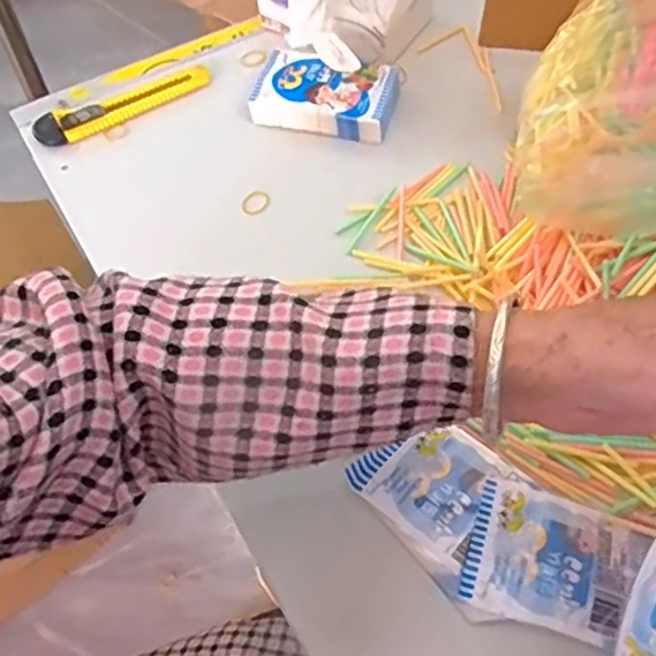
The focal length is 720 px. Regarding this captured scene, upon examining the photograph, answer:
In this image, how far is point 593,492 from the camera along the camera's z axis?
38.4cm

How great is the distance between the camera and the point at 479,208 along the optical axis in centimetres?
49.9

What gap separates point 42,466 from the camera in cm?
27.7

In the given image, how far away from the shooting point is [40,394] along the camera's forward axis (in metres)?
0.281

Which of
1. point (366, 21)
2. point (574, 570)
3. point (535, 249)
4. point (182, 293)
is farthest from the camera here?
point (366, 21)

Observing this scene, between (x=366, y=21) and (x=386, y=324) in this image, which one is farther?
(x=366, y=21)

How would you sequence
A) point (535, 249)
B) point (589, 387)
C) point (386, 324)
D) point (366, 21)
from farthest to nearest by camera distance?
point (366, 21) → point (535, 249) → point (386, 324) → point (589, 387)

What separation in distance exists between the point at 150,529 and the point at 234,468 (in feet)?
2.597

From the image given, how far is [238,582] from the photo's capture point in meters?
1.008

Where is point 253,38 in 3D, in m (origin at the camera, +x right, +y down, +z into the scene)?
(-0.066, -0.257, 0.639)

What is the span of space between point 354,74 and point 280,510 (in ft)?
1.130

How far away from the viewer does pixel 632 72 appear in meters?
0.468

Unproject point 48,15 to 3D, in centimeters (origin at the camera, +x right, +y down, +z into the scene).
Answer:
(-72.0, -80.7, 187.9)

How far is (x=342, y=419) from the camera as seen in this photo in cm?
29.9

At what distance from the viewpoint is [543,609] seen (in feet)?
1.147

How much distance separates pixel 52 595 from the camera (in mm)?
1007

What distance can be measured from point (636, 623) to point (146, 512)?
2.935ft

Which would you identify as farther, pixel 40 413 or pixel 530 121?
pixel 530 121

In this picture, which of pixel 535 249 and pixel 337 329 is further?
pixel 535 249

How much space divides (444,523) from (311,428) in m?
0.115

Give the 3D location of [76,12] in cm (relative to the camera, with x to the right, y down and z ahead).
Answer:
(-64.0, -80.5, 185.1)

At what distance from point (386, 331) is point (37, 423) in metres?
0.139

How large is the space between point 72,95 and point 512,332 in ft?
1.537
